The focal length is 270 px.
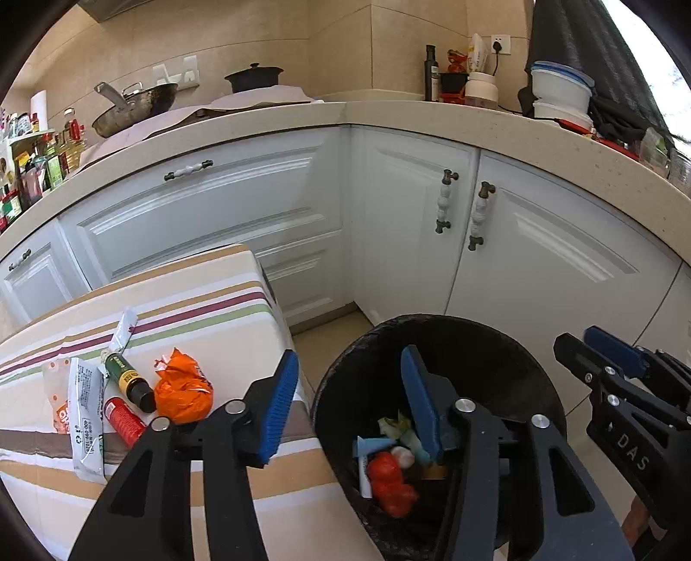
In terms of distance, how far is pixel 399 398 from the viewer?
14.25 inches

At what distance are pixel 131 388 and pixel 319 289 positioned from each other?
75.9cm

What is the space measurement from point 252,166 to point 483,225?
513mm

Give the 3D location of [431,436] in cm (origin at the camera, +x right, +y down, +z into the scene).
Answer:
(2.5, 4.5, 7.0)

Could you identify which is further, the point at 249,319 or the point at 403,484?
the point at 403,484

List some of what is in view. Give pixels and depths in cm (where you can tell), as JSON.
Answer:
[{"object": "striped tabletop", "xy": [207, 302], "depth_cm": 24.0}, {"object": "white packet", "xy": [87, 423]}, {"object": "black trash bin", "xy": [536, 367], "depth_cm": 24.6}]

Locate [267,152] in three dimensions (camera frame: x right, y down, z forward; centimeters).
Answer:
(-19.3, -32.7, 54.7)

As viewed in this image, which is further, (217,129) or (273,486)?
(217,129)

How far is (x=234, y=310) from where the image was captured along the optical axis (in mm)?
230

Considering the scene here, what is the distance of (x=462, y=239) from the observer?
1.427 ft

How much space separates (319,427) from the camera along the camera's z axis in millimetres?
205

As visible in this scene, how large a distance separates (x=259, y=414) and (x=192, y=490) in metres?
0.107

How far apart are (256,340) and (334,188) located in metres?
0.588

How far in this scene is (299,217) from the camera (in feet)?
2.292

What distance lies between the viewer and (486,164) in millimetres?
333

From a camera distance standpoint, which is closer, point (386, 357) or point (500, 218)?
point (386, 357)

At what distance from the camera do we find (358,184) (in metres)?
0.679

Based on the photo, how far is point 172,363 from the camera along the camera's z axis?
0.135 meters
